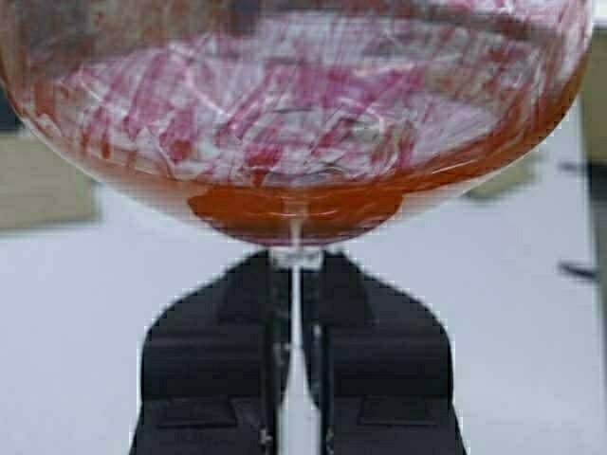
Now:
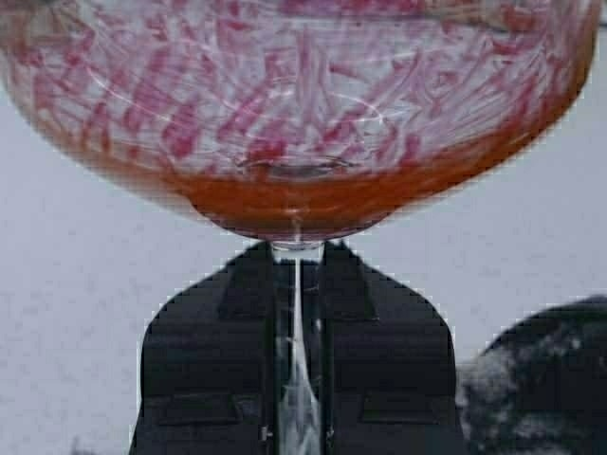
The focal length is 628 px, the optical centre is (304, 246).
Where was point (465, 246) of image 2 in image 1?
out of view
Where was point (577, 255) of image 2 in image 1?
out of view
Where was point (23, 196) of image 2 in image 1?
[96, 441]
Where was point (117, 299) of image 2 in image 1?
out of view
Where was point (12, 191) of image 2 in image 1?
[89, 436]
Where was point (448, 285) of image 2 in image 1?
out of view
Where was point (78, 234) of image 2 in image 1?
out of view
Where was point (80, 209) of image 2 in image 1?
out of view
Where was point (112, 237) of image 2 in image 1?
out of view
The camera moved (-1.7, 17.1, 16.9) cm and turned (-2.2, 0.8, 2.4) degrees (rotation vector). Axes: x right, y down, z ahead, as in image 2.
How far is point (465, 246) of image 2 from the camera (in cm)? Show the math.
Same point in image 1: out of view, so can't triangulate
Estimated depth ~ 30.7 cm
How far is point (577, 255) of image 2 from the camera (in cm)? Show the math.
Same point in image 1: out of view, so can't triangulate
Estimated depth ~ 30.4 cm
